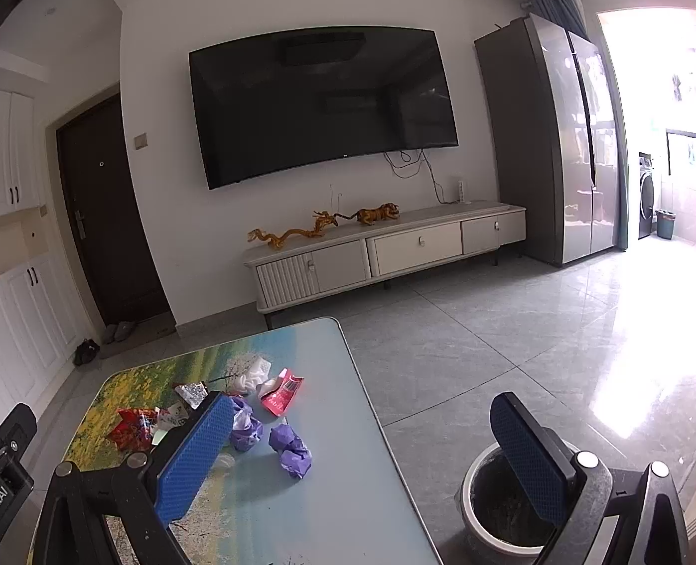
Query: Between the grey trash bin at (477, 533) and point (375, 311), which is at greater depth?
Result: point (375, 311)
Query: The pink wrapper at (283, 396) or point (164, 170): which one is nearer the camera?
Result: the pink wrapper at (283, 396)
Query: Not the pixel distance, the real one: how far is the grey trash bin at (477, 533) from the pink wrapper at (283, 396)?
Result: 36 cm
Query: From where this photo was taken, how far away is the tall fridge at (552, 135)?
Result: 143 cm
